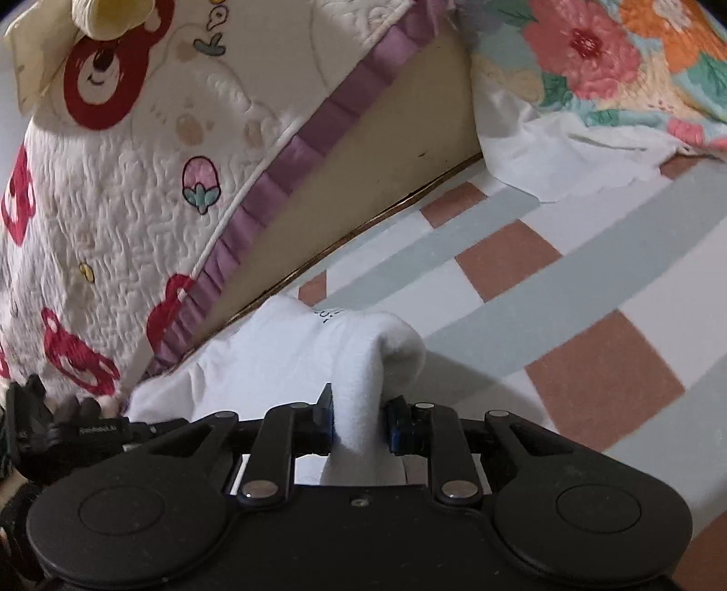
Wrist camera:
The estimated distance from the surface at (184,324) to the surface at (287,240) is 24.0 cm.
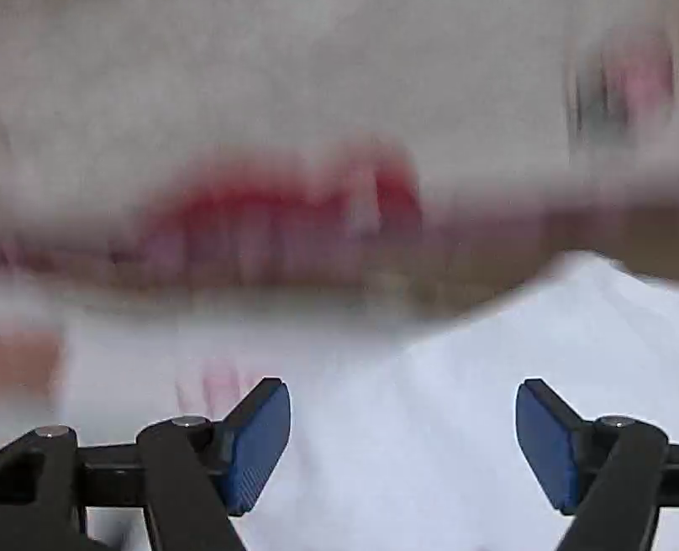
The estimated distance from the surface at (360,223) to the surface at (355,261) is 3.2 cm.
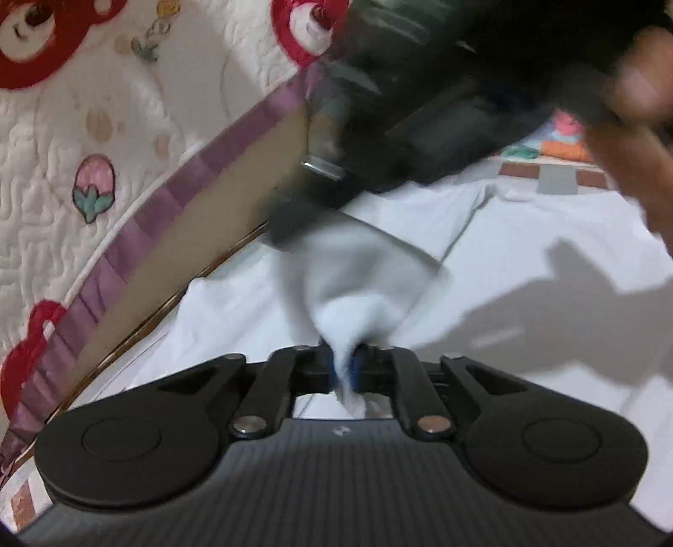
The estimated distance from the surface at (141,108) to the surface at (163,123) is 3.8 cm.
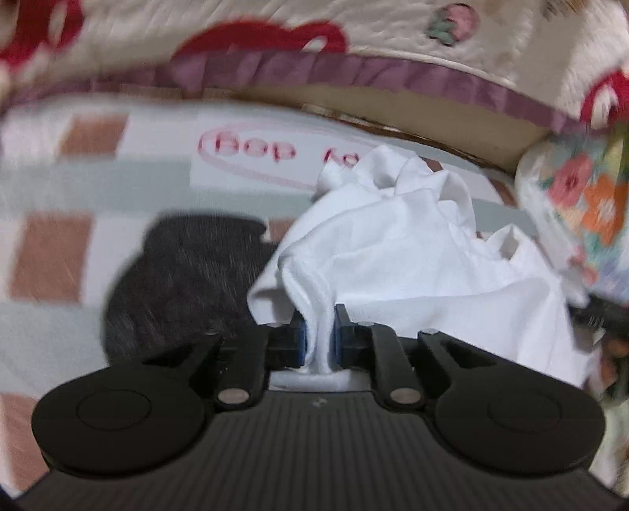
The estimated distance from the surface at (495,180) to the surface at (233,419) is 57.8 cm.
